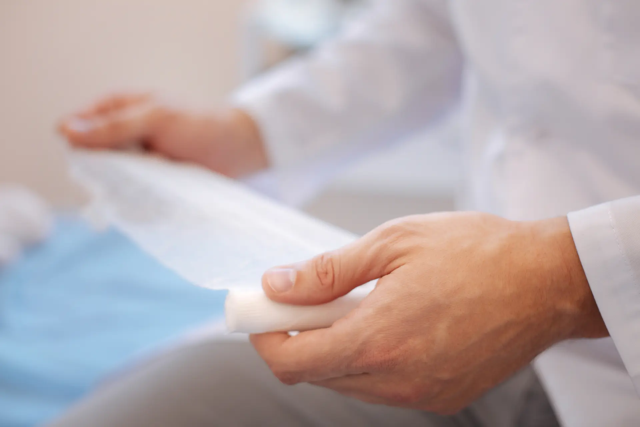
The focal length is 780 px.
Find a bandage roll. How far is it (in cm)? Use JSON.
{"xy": [281, 314], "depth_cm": 38.0}
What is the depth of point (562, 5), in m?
0.476
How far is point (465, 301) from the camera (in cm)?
37.1
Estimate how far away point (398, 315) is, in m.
0.365
